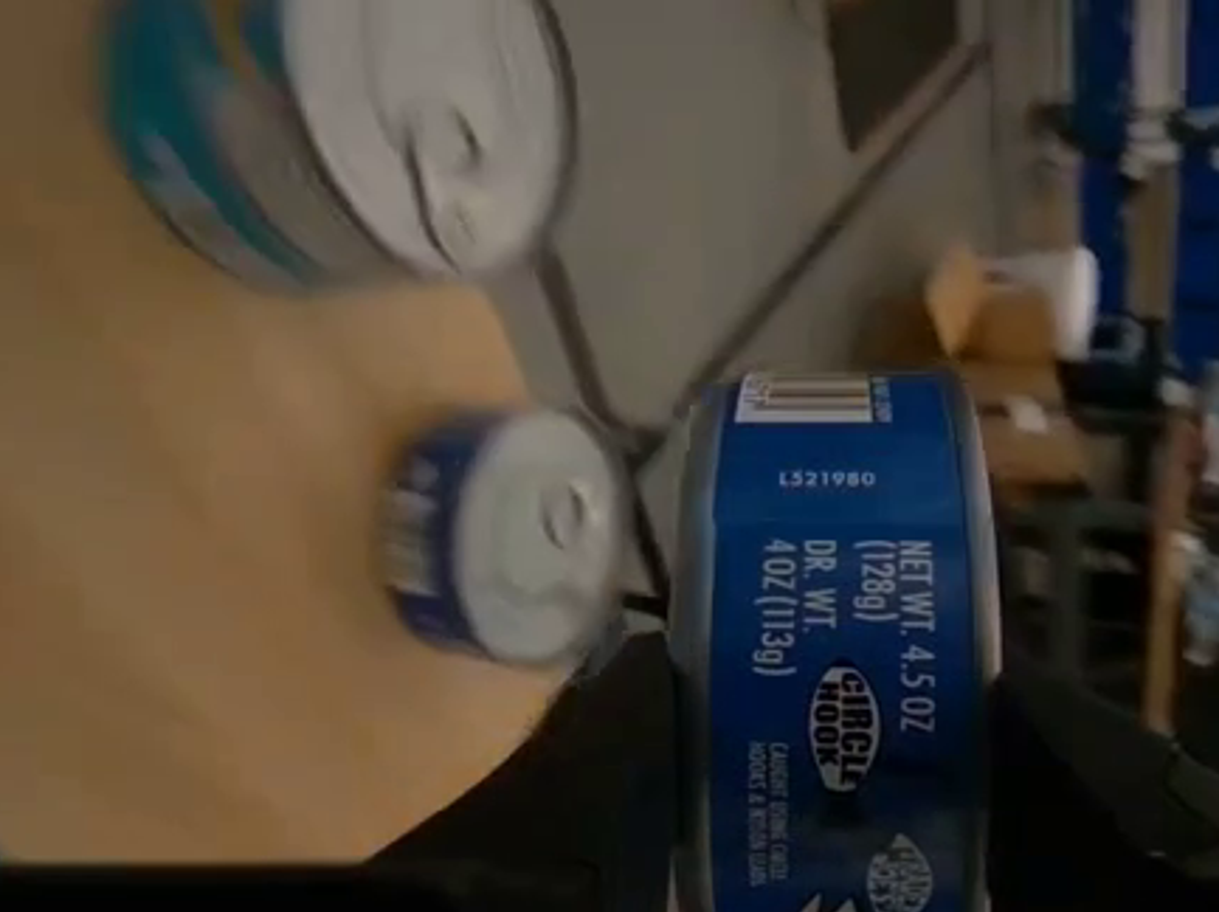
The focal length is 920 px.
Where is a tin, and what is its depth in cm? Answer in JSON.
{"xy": [508, 488], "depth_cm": 27.0}
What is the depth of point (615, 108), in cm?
174.5
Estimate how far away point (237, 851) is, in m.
0.24
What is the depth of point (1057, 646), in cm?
357.5
